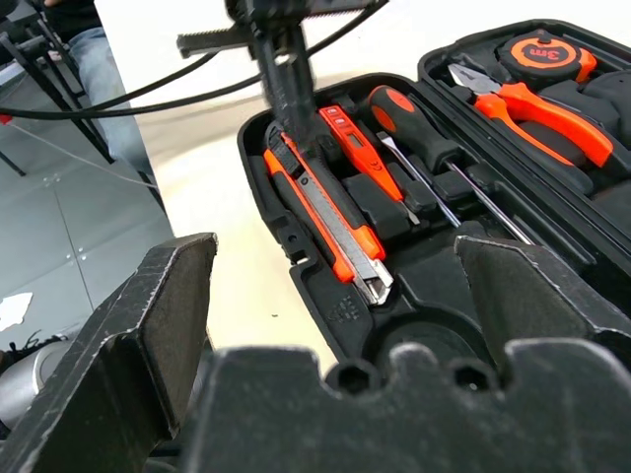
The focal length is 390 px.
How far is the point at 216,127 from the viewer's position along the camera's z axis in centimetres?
33.1

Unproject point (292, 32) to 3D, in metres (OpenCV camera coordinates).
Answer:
(-0.011, -0.114, 0.219)

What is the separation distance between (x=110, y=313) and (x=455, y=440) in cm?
5.1

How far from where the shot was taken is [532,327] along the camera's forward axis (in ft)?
0.231

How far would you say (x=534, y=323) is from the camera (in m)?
0.070

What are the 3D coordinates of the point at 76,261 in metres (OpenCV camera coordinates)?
(-0.803, 0.089, 1.327)

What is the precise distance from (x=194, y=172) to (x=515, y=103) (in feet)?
0.769

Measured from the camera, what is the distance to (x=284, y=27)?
0.216 metres

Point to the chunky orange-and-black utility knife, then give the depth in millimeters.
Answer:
(331, 212), 227 millimeters

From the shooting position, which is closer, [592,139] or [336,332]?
[336,332]

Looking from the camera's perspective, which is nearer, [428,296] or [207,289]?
[207,289]

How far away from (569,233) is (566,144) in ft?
0.253

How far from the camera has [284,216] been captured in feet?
0.743

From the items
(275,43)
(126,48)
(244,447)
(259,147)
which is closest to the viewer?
(244,447)

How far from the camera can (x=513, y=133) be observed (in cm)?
24.7

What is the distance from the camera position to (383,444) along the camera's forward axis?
0.132ft

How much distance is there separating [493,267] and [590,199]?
0.176 m

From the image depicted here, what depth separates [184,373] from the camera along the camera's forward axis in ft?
0.240
